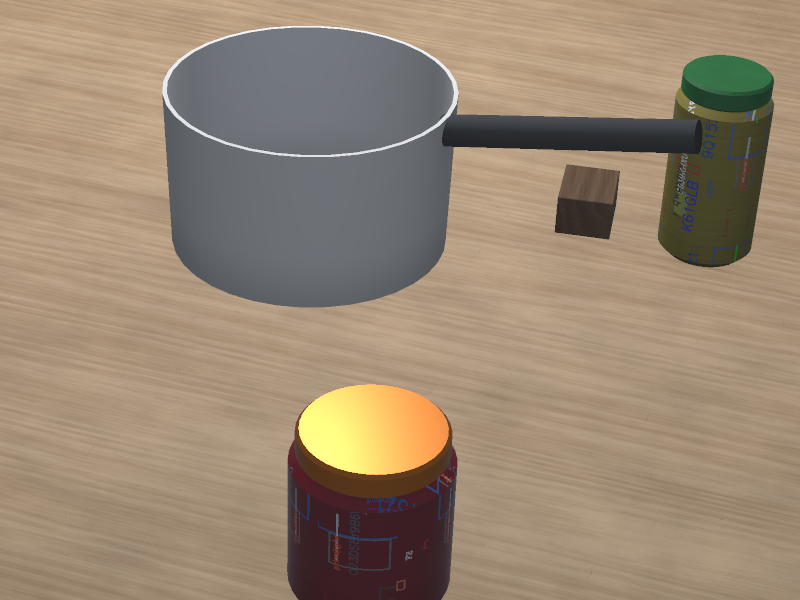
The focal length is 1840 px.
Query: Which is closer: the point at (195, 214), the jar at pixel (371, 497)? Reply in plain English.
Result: Between the point at (195, 214) and the jar at pixel (371, 497), the one more in the foreground is the jar at pixel (371, 497).
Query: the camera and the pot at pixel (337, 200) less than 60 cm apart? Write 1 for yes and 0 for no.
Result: 0
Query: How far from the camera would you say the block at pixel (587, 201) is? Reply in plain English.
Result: The block at pixel (587, 201) is at a depth of 130 cm.
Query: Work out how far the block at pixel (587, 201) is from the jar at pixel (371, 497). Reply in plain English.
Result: Going straight from the block at pixel (587, 201) to the jar at pixel (371, 497) covers 44 cm.
